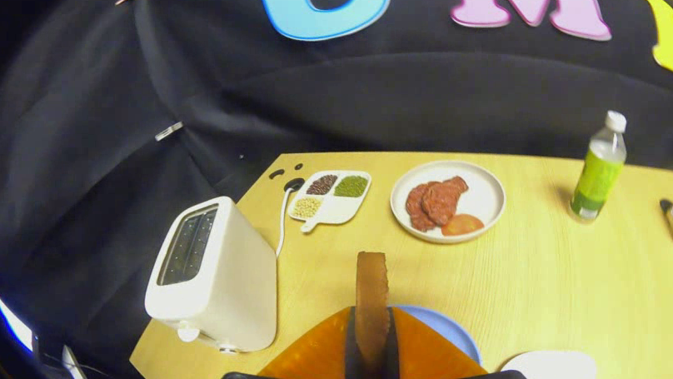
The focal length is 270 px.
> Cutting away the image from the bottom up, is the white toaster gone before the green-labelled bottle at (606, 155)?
yes
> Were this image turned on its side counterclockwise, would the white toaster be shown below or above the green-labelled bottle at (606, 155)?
below
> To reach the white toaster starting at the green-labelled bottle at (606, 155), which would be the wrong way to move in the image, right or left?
right
